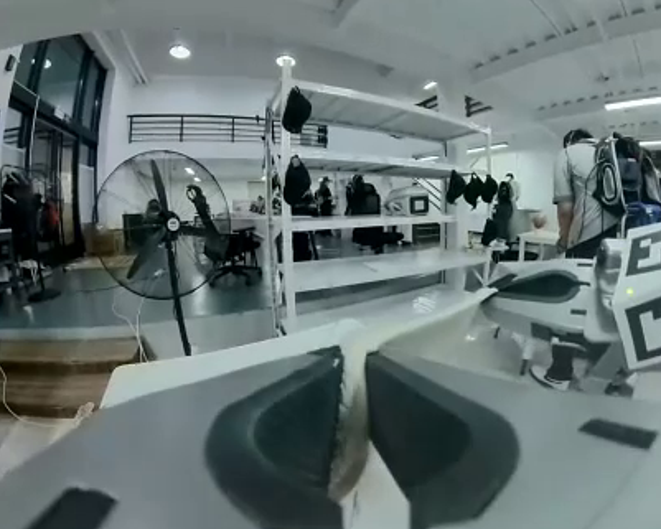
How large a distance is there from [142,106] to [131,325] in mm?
6805

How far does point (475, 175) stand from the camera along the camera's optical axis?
1844 mm

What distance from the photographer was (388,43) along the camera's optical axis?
1.861 metres

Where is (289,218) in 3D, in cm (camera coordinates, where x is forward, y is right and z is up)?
(136.9, -23.2, 25.6)

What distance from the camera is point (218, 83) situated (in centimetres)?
558.8

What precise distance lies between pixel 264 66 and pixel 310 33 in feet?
16.705

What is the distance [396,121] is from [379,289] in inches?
67.21

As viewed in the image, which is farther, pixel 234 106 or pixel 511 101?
pixel 234 106

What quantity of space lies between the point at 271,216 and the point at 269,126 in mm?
705

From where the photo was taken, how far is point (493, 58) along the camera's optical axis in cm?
194.4

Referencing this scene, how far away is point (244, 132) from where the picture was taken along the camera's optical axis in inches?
249.12

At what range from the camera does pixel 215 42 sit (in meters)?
4.052

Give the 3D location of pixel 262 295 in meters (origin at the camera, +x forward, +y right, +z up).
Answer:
(2.341, -0.636, -0.301)

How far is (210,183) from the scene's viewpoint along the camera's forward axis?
1.364m

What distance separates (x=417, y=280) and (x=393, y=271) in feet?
4.412

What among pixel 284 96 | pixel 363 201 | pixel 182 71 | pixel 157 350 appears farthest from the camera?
pixel 182 71

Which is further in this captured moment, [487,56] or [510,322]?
[487,56]

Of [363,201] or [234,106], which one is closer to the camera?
[363,201]

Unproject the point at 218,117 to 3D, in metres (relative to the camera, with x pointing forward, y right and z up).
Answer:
(5.905, -3.186, 3.960)

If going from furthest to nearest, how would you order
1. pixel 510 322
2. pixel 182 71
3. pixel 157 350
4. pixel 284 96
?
pixel 182 71
pixel 157 350
pixel 284 96
pixel 510 322

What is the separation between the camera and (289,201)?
1.337 meters

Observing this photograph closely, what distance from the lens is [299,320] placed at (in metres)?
2.068

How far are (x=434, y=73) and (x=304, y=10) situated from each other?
62.72 inches
